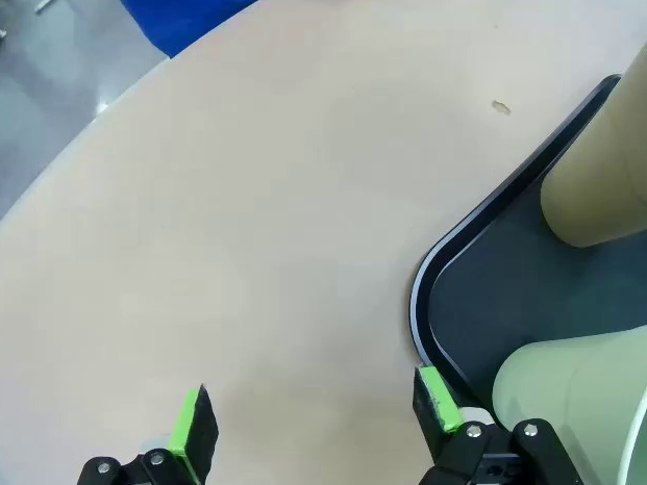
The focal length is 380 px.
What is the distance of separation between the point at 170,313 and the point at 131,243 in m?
0.060

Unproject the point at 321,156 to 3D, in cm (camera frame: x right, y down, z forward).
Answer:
(-0.1, -5.9, 25.3)

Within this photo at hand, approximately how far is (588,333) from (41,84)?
2123 millimetres

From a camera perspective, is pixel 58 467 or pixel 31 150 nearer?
pixel 58 467

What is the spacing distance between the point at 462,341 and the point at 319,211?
0.403 feet

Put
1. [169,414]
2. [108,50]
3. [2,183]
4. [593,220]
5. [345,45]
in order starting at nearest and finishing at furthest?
[593,220]
[169,414]
[345,45]
[2,183]
[108,50]

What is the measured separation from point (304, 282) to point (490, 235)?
0.126 meters

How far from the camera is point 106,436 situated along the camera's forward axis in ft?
0.693

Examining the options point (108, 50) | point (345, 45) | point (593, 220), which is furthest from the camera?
point (108, 50)

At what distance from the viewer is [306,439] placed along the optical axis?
209 mm

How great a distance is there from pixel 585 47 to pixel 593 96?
8.0 centimetres

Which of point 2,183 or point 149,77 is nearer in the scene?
point 149,77

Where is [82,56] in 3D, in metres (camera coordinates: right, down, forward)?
(-1.161, -0.917, 1.417)

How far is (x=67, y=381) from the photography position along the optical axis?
221mm

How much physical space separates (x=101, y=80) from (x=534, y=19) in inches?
66.63

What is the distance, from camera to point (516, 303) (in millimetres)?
222

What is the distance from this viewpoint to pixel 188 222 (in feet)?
0.804

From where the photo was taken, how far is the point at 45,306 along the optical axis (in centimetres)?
23.5

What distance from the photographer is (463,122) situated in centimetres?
25.7

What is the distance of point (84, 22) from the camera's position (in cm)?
148.9

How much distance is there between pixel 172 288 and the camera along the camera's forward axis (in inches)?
9.24

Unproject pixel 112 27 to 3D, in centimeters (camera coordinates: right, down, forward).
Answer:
(-105.7, -109.8, 147.9)
